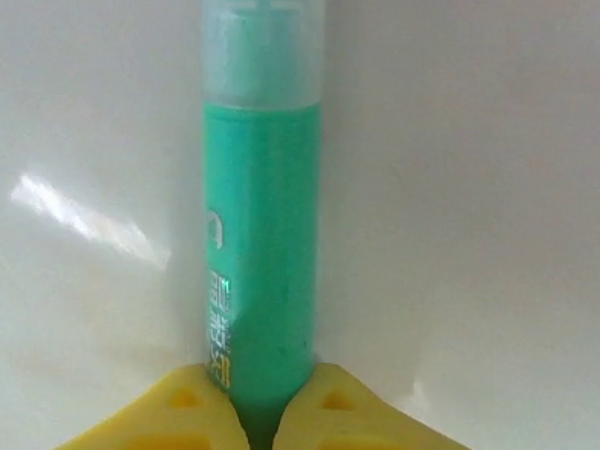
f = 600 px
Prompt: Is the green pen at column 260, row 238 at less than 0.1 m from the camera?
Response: Yes.

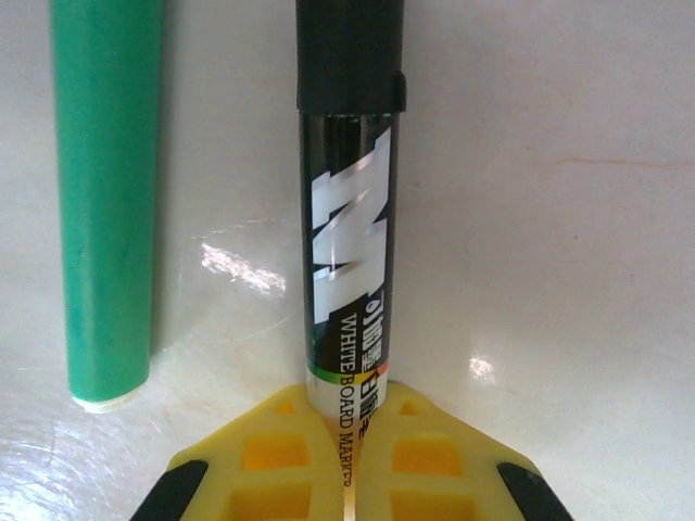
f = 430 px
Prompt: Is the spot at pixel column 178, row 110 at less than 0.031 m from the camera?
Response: No.

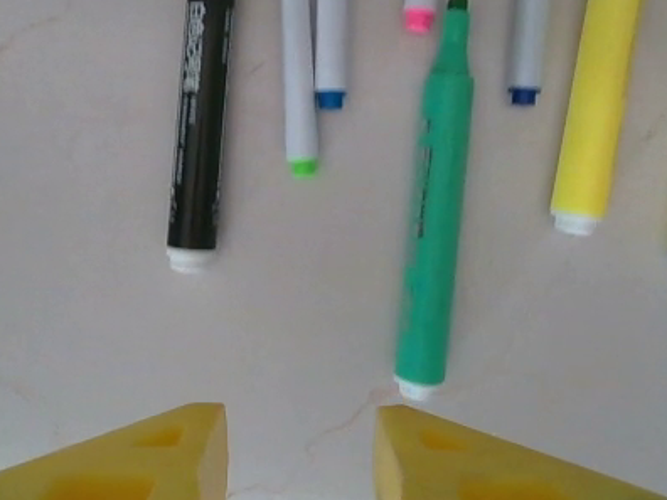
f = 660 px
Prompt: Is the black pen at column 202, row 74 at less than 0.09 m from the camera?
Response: No.

